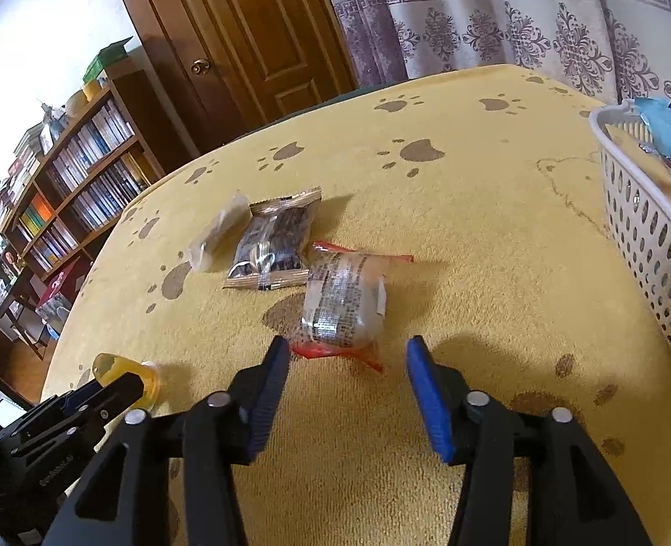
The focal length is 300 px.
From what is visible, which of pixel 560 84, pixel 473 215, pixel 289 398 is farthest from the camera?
pixel 560 84

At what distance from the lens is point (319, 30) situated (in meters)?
0.86

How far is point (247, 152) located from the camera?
1.258 feet

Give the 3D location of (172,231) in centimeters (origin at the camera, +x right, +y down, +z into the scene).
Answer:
(-19.4, -4.8, 30.8)

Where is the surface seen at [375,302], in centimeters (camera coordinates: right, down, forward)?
(1.8, 1.4, 13.4)

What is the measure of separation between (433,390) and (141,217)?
48.0 centimetres

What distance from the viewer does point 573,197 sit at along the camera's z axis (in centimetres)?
15.2

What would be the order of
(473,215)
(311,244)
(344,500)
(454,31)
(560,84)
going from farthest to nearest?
(454,31)
(560,84)
(311,244)
(473,215)
(344,500)

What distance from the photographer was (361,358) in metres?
0.13

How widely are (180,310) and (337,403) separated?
0.15 m

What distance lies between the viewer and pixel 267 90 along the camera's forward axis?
1026mm

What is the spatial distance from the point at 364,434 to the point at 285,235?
13.4 centimetres

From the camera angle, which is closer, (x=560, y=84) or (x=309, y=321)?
(x=309, y=321)

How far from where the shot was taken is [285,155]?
0.33 m

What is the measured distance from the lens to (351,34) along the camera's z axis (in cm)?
68.5

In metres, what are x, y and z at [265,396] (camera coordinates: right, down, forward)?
(-0.023, 0.040, 0.087)

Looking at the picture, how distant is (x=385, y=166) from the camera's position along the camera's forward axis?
0.793ft

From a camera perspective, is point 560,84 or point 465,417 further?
point 560,84

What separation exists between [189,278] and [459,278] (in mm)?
211

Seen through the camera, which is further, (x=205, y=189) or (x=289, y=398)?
(x=205, y=189)

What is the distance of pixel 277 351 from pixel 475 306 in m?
0.10

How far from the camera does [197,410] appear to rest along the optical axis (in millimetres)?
72

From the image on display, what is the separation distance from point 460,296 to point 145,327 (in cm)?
24.4
